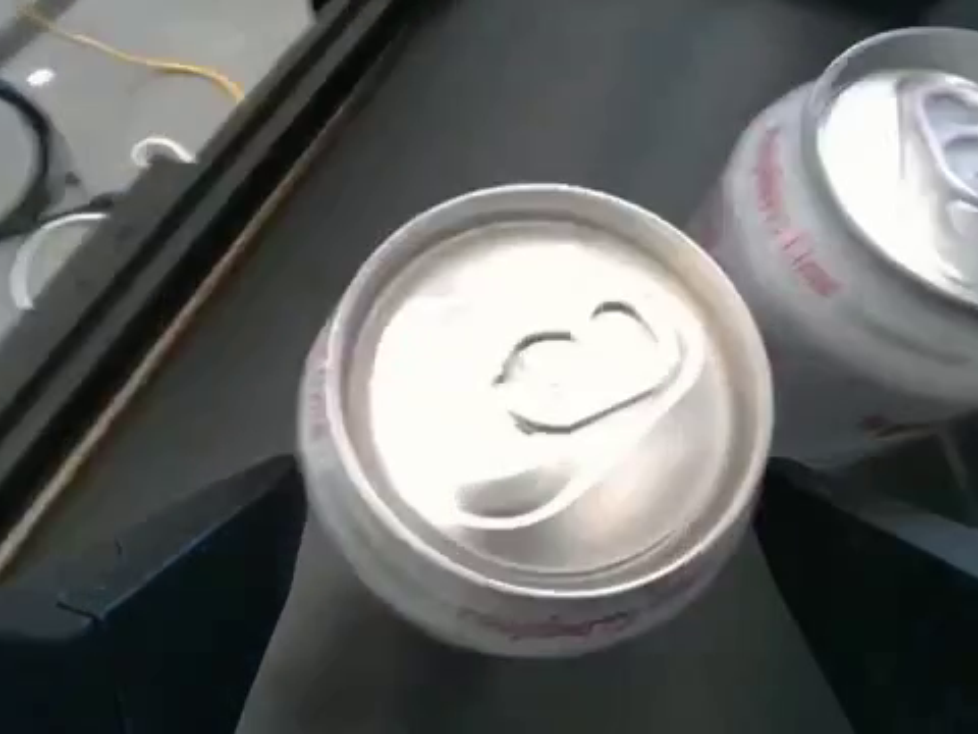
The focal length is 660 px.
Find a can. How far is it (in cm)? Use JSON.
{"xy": [534, 427], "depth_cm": 8.9}
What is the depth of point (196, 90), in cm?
128.6
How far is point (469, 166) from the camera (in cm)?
23.0
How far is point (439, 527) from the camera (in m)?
0.09
